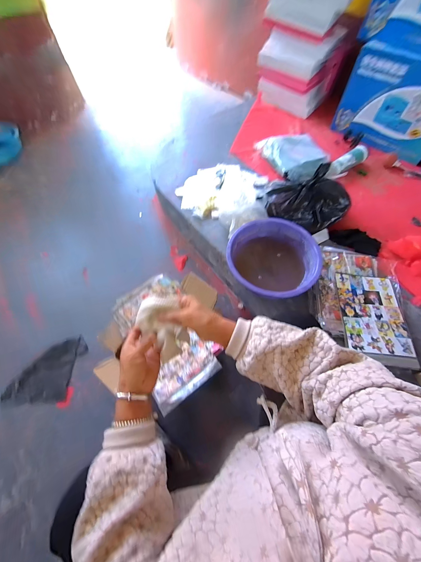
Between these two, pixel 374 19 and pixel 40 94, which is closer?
pixel 374 19

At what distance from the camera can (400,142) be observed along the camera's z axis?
0.993m

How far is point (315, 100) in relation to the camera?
46.66 inches

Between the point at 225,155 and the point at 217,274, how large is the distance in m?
0.628

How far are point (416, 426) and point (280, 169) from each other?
0.967 meters

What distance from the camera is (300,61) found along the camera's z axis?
1.075m

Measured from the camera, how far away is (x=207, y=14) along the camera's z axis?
1558 mm

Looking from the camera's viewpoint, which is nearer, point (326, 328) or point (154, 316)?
point (154, 316)

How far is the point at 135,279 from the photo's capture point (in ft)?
3.656

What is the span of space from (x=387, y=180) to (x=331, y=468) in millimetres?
1147

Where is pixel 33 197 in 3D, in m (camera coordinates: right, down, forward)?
(-1.034, -0.490, 1.271)

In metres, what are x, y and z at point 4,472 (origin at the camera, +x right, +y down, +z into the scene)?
(-0.630, 0.585, 0.665)

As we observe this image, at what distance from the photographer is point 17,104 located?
4.961 ft

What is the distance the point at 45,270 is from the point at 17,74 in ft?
4.936

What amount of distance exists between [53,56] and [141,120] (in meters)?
0.642

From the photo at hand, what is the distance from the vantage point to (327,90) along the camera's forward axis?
1.184 metres

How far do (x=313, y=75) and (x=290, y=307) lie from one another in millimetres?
1200

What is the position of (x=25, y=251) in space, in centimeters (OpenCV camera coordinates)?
(-88.6, -13.9, 104.0)

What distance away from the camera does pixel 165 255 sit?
45.54 inches

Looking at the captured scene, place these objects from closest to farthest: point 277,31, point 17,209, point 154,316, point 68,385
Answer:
1. point 154,316
2. point 68,385
3. point 277,31
4. point 17,209

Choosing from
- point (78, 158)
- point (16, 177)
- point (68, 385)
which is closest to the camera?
point (68, 385)

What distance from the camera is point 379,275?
2.454 ft

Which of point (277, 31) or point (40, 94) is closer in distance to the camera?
point (277, 31)
